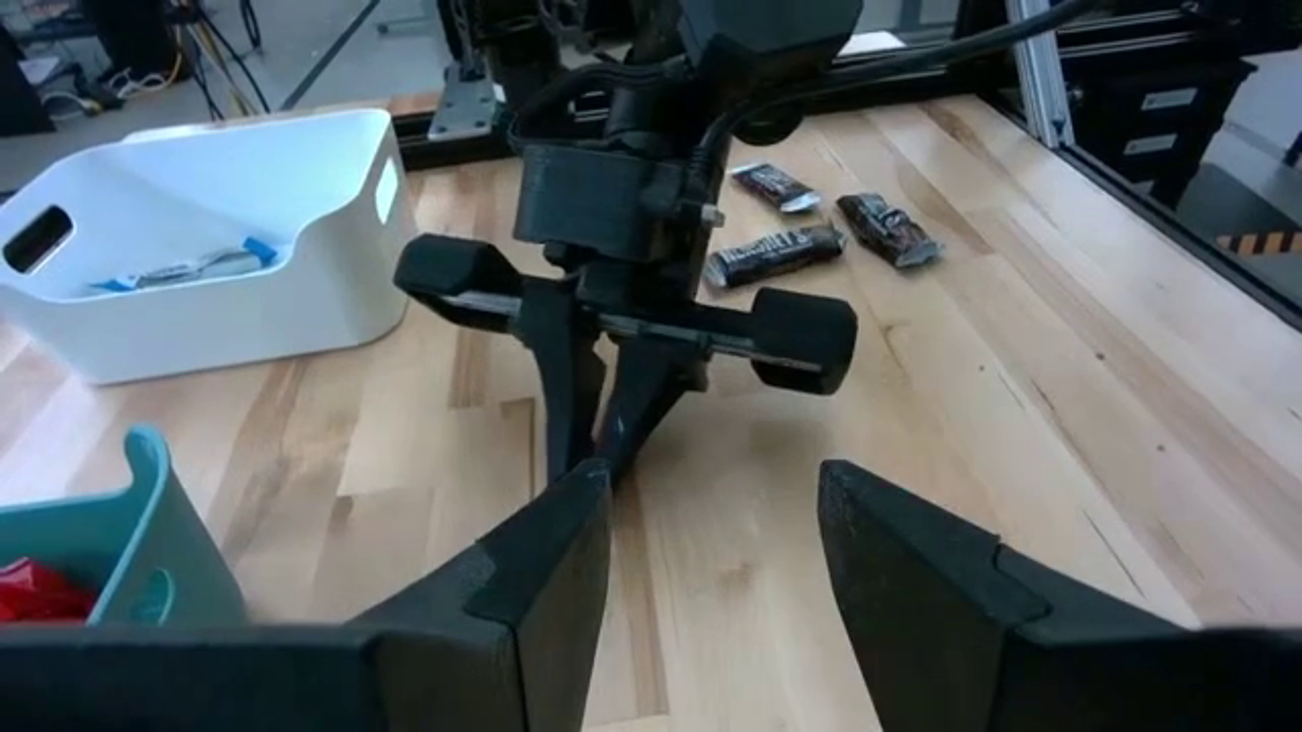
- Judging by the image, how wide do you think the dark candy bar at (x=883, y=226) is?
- Best guess: 0.030 meters.
